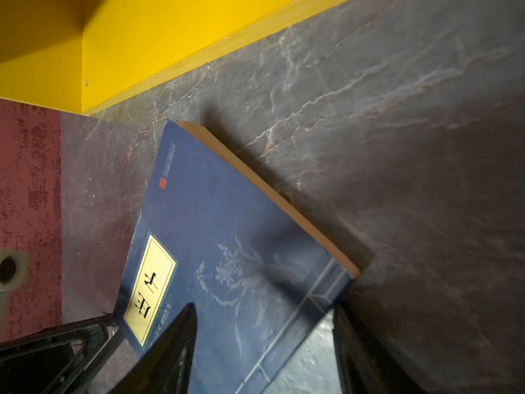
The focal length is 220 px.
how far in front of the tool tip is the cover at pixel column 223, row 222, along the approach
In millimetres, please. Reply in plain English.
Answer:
Something like 40 millimetres.
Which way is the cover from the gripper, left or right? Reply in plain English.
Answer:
Left, no doubt.
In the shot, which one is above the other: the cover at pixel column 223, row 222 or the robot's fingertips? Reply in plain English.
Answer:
In the shot, the cover at pixel column 223, row 222 is above the robot's fingertips.
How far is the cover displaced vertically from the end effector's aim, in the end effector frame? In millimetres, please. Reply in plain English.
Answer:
Around 19 millimetres up, I think.
